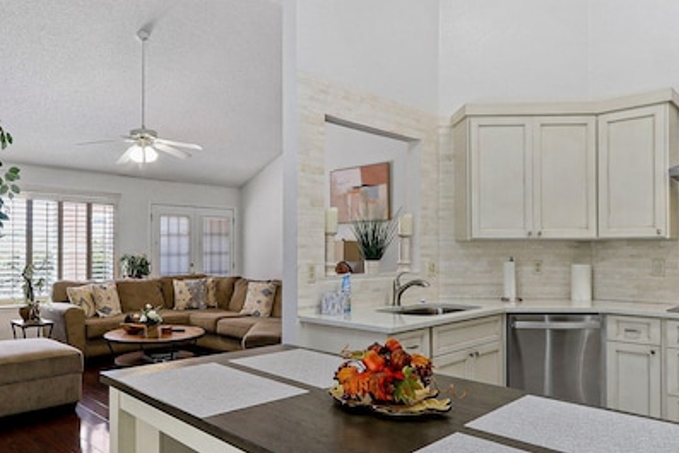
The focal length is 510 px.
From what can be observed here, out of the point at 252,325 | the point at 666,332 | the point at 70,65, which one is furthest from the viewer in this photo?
the point at 252,325

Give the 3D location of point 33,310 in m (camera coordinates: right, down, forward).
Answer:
(-3.73, 1.02, 5.79)

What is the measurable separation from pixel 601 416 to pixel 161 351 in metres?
5.02

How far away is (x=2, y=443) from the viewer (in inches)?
120

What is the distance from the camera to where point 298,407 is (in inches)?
49.5

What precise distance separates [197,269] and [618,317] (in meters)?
6.31

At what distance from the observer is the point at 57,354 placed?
3.69 meters

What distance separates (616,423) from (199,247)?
25.0 feet

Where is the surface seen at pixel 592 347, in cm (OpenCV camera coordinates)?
(159, 78, 338)

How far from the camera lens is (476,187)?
383 centimetres

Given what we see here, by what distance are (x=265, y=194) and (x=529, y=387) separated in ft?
18.8

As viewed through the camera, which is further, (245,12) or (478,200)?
(245,12)

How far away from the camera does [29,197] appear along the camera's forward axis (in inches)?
251

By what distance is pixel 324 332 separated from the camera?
2903mm

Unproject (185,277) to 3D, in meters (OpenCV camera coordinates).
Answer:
(-2.26, 0.76, 7.20)

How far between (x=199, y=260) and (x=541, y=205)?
5.83 meters

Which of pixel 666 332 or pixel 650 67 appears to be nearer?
pixel 666 332

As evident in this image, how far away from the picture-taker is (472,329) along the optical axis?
318 cm

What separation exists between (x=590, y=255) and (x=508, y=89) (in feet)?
4.70

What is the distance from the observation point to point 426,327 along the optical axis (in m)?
2.79

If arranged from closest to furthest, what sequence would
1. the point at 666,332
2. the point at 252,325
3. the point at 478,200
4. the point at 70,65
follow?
the point at 666,332
the point at 478,200
the point at 70,65
the point at 252,325

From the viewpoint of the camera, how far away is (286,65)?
3.11m
